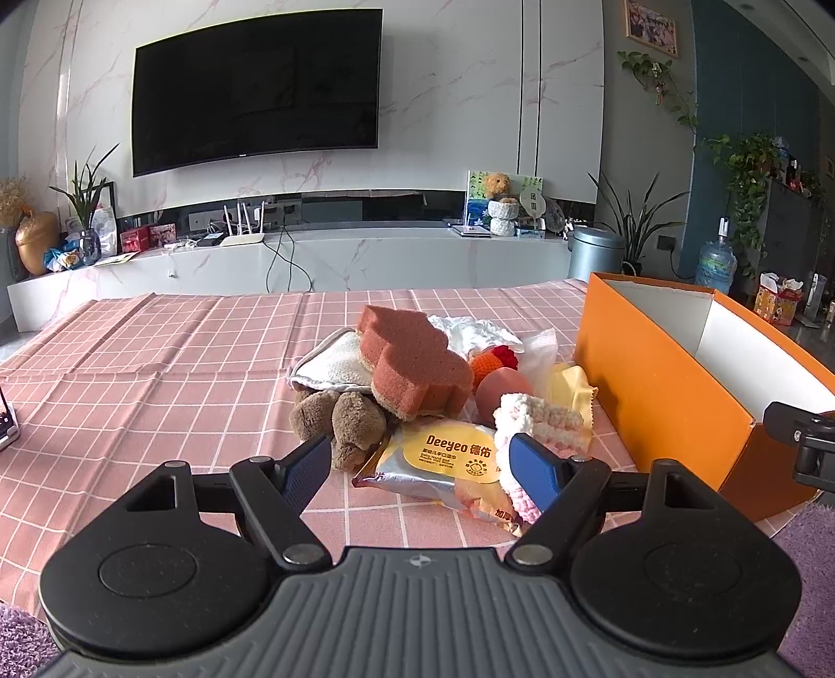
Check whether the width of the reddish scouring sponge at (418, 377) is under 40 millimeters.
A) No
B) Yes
A
